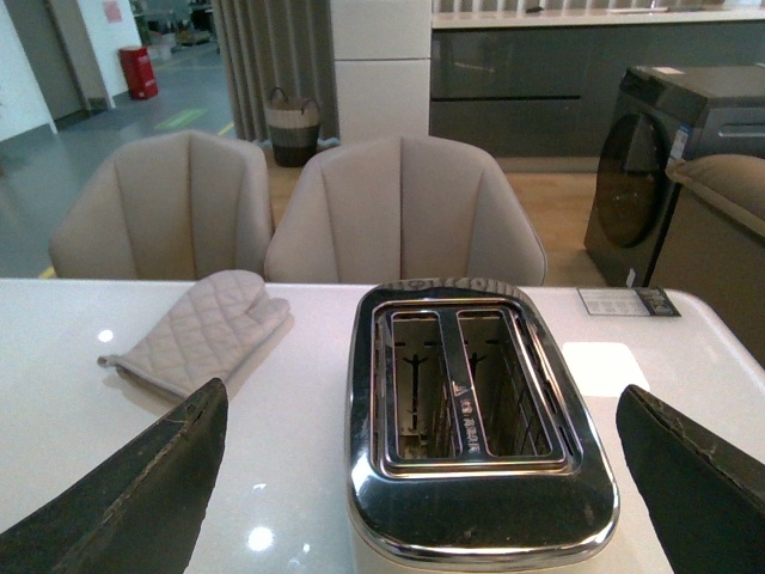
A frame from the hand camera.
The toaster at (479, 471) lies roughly 0.180 m from the fingertips.
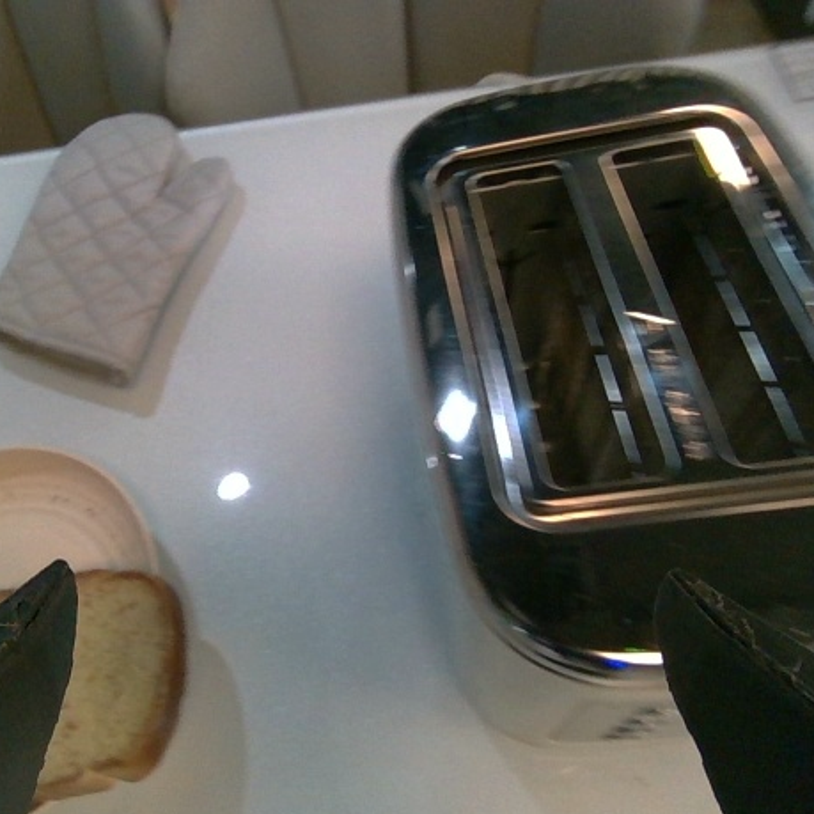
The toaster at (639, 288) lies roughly 0.190 m from the fingertips.
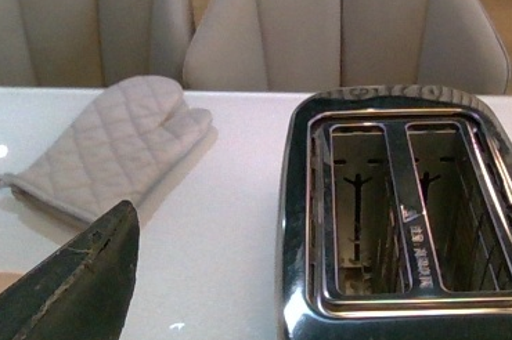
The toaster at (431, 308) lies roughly 0.180 m from the fingertips.
